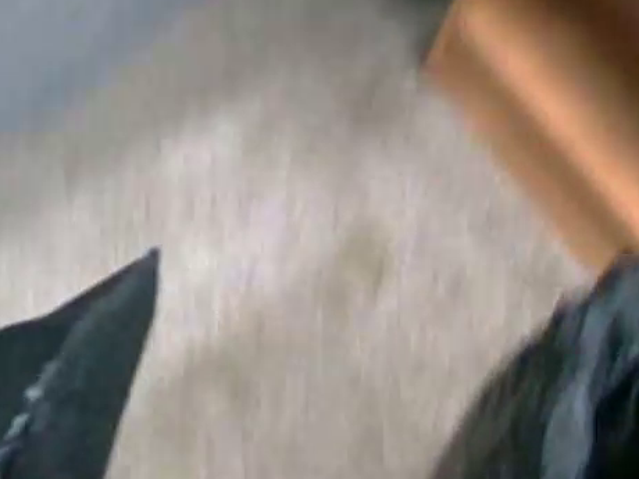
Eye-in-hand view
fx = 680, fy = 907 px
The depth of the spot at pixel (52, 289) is 48.3 cm.
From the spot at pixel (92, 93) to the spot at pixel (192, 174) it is 9.2 cm.
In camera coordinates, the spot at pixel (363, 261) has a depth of 61.1 cm.
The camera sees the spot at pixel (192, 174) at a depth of 59.1 cm.
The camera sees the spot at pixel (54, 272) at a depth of 49.0 cm.
